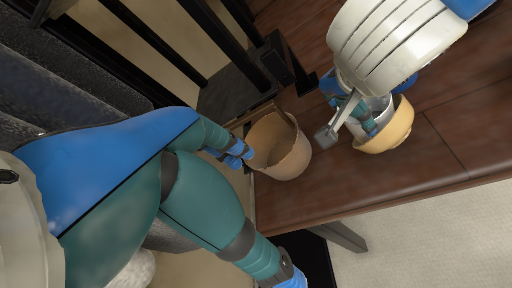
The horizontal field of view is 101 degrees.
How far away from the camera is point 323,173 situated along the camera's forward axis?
46.3 centimetres

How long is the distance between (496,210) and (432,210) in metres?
0.187

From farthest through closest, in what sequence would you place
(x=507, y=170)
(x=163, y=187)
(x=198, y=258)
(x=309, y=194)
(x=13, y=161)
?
1. (x=198, y=258)
2. (x=309, y=194)
3. (x=507, y=170)
4. (x=163, y=187)
5. (x=13, y=161)

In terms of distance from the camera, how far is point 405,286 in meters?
0.843

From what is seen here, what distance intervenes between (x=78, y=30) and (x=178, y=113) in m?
0.800

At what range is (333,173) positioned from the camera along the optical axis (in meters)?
0.450

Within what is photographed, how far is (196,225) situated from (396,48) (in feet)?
0.541

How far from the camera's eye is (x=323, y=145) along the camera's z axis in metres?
0.212

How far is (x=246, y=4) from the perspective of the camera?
42.15 inches

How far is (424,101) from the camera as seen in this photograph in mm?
410

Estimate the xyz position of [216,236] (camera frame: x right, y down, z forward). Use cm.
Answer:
(-1.6, 3.8, 8.9)

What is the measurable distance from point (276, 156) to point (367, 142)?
24.9 cm

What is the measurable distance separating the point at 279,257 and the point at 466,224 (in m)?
1.098

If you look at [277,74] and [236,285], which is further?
[236,285]

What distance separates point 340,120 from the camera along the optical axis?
222mm

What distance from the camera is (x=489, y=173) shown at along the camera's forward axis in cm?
31.3

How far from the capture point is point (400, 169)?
14.90 inches

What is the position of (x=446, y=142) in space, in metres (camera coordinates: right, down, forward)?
(0.317, -0.002, 0.357)

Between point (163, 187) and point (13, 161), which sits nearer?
point (13, 161)

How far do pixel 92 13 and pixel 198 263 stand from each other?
4.175 feet

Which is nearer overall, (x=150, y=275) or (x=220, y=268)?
(x=150, y=275)

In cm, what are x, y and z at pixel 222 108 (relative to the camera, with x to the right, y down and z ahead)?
(-12.5, -13.2, 79.6)

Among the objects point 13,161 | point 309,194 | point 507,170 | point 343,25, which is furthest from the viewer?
point 309,194
